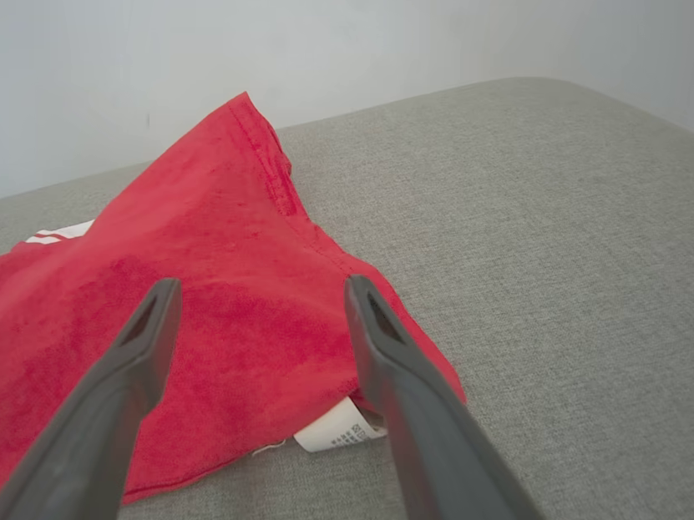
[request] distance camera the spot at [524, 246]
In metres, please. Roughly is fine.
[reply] The camera sees the spot at [524, 246] at a depth of 0.24 metres.
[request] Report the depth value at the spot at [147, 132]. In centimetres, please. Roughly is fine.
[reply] From the viewpoint of this photo, the spot at [147, 132] is 56 centimetres away.
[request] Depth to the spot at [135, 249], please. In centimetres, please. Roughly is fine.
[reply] From where the picture was taken, the spot at [135, 249] is about 20 centimetres away.
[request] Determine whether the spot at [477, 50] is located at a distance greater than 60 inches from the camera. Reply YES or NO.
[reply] NO.
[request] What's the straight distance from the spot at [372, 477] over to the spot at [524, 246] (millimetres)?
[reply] The distance of the spot at [372, 477] from the spot at [524, 246] is about 148 millimetres.
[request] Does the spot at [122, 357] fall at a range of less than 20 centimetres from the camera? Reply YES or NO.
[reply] YES.
